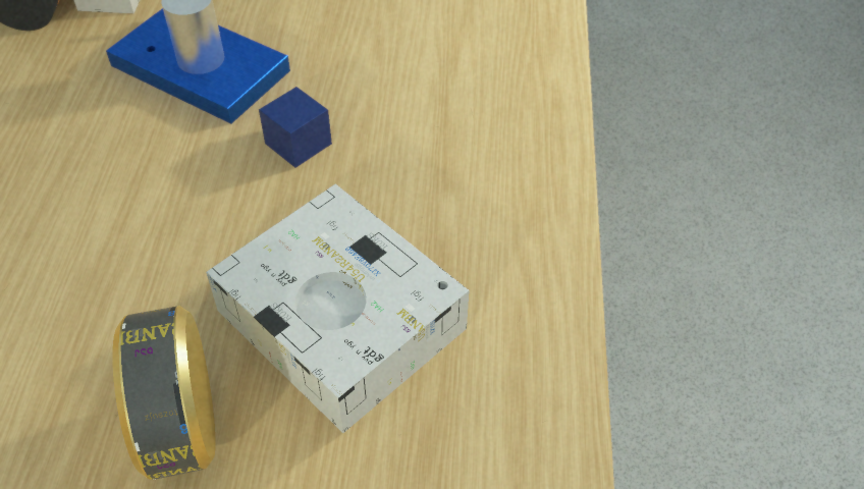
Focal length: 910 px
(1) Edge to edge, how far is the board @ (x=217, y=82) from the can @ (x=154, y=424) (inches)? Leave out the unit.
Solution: 7.9
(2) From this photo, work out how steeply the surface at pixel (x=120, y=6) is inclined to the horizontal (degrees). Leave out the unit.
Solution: 90
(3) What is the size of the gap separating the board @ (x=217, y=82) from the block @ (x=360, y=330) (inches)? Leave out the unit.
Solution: 5.0
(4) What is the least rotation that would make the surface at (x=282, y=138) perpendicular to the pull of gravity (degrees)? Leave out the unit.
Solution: 90
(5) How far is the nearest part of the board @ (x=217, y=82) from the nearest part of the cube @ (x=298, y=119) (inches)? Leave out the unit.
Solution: 1.3
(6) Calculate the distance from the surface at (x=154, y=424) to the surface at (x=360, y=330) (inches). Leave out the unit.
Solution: 4.8
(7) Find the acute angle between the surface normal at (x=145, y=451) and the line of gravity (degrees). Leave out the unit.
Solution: 71
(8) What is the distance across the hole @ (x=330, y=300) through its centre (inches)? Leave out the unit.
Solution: 1.6
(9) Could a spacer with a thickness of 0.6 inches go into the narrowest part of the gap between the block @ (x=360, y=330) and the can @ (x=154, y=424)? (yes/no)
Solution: yes
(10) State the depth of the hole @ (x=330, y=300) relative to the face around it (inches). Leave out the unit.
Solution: 0.3
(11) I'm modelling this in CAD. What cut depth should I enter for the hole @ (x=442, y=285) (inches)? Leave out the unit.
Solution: 0.3
